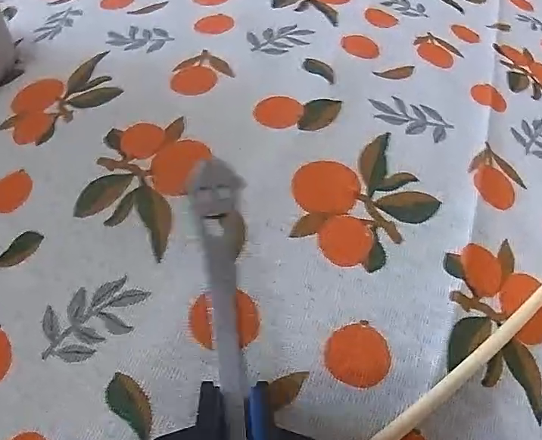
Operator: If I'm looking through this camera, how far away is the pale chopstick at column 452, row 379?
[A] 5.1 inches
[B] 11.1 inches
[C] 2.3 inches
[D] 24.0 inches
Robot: A
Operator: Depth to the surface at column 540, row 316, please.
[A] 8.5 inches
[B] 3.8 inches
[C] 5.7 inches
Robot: C
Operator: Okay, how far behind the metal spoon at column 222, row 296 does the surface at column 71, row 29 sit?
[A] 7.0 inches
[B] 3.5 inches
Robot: B
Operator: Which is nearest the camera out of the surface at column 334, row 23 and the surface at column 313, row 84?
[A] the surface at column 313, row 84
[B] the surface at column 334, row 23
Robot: A
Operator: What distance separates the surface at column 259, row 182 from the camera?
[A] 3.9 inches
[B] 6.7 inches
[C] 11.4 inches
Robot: B
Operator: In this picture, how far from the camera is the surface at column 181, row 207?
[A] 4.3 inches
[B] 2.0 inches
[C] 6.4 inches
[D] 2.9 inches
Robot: C
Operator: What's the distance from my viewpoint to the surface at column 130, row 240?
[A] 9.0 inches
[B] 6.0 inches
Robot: B
